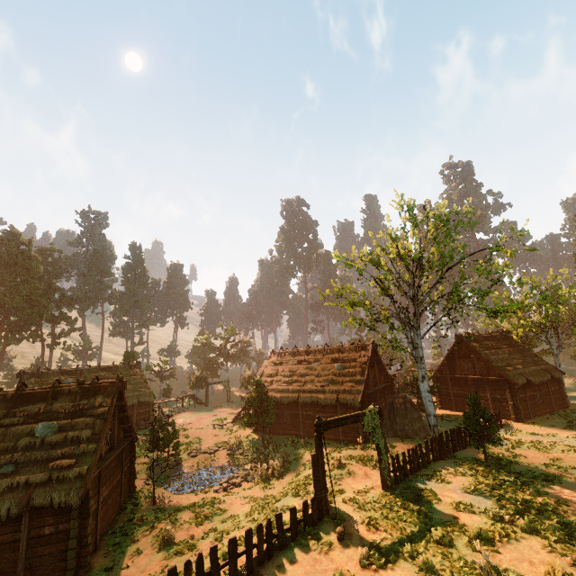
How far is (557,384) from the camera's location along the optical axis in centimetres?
2909

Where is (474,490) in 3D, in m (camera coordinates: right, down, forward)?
(8.32, 9.01, 12.84)

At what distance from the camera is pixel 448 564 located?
8641mm

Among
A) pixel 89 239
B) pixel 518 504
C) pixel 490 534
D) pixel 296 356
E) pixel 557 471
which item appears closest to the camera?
pixel 490 534

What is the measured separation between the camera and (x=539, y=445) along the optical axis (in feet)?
64.2

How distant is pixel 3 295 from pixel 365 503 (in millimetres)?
61304

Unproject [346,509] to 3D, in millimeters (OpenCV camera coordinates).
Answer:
(2444, 9340, 12125)

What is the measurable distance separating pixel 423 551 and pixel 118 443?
18307mm

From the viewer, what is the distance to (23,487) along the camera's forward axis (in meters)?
12.7

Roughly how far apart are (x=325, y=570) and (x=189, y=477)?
60.3 feet

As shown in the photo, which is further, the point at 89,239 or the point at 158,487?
the point at 89,239

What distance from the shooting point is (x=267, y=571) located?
9.41 m

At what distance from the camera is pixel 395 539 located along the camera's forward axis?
9852 millimetres

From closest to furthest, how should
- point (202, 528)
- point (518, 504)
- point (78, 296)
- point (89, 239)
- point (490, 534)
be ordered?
point (490, 534)
point (518, 504)
point (202, 528)
point (78, 296)
point (89, 239)

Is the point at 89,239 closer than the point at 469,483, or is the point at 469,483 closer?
the point at 469,483

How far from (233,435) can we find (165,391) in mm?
23810

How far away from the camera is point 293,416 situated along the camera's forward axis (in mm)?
27188

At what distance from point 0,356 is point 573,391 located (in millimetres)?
90777

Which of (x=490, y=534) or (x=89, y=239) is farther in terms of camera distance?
(x=89, y=239)

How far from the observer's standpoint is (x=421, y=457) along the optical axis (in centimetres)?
1569

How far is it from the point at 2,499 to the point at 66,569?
4077 mm

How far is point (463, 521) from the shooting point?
10609mm

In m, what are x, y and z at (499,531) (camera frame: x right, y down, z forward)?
(7.25, 8.33, 9.85)
